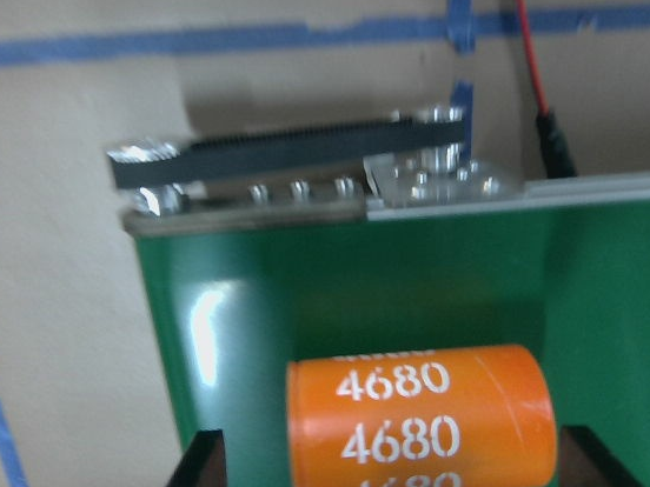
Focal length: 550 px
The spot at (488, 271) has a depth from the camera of 0.184 m.
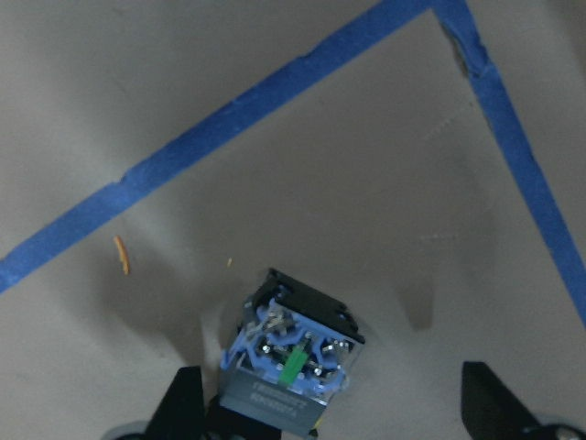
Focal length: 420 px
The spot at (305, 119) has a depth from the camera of 0.141 m.
